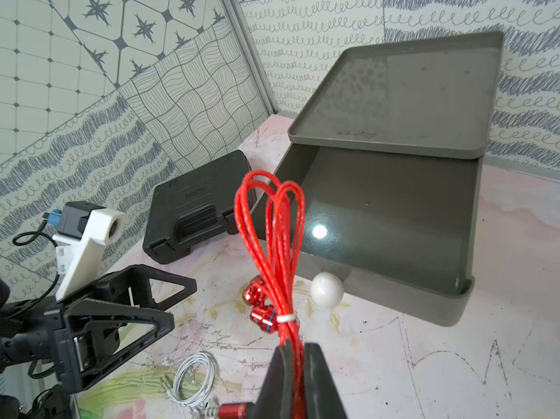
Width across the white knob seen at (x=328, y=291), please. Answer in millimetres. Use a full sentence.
The white knob seen at (x=328, y=291) measures 28 millimetres across.

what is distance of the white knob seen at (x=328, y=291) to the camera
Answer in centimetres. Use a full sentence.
The distance from the camera to the white knob seen at (x=328, y=291) is 21.8 centimetres.

